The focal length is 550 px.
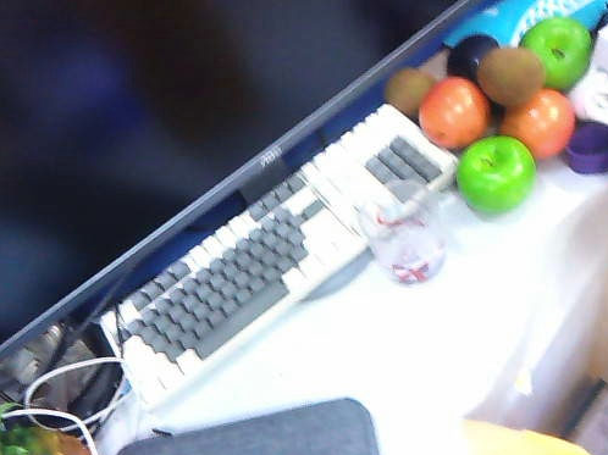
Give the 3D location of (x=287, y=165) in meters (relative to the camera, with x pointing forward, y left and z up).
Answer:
(0.692, 0.020, 0.077)

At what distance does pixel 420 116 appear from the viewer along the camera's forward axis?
0.634m

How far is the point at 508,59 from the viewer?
572 millimetres

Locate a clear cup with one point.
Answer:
(403,238)

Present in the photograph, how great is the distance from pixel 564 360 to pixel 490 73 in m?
0.334

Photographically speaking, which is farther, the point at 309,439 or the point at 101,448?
the point at 101,448

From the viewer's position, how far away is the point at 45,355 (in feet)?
1.892

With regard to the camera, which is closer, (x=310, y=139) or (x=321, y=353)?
(x=321, y=353)

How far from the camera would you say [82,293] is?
0.510 m

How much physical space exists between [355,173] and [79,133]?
32.5cm

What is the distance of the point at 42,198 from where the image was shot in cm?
44.1

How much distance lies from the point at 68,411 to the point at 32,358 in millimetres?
82

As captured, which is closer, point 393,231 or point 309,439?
point 309,439

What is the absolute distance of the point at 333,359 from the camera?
578 mm

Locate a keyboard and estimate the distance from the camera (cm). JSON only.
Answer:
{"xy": [276, 257], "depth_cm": 63.0}

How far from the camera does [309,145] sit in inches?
27.49

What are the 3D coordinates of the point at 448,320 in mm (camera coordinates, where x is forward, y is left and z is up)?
(559, -148, -95)

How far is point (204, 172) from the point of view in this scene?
508 mm

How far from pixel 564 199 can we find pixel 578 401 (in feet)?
0.773
